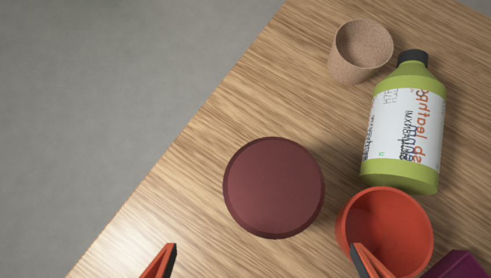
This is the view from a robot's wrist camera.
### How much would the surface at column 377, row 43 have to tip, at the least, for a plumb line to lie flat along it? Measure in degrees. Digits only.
5

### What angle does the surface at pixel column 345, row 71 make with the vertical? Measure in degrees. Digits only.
5

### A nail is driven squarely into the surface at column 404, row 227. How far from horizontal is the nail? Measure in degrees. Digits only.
11

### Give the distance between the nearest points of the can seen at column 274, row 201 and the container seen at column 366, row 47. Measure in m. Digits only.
0.126

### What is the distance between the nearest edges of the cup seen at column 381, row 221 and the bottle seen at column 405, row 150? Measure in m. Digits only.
0.012

